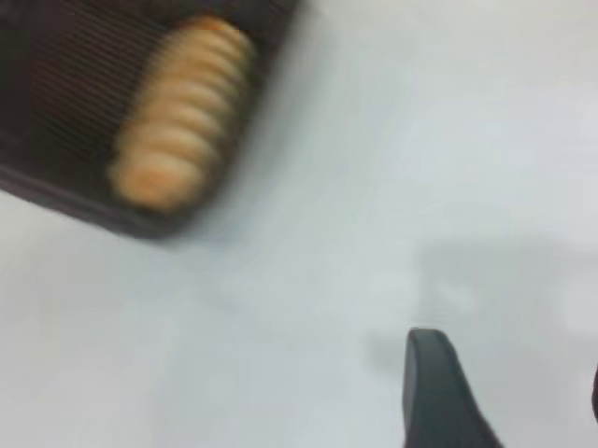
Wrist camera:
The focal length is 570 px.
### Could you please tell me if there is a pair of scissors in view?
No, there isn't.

### distance from camera to the basket @ <56, 103>?
42.4 centimeters.

### Can you measure the basket @ <56, 103> to the spot at <336, 193>?
21.8 centimeters.

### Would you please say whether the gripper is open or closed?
The gripper appears to be open, with a gap between its fingers.

### Which sits in front relative to the camera, the bread @ <182, 112> or the spot at <336, 193>?
The bread @ <182, 112>.

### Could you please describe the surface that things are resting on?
It is a plain, pale white surface, like a tabletop.

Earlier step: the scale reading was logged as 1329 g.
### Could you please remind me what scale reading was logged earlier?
1329 g

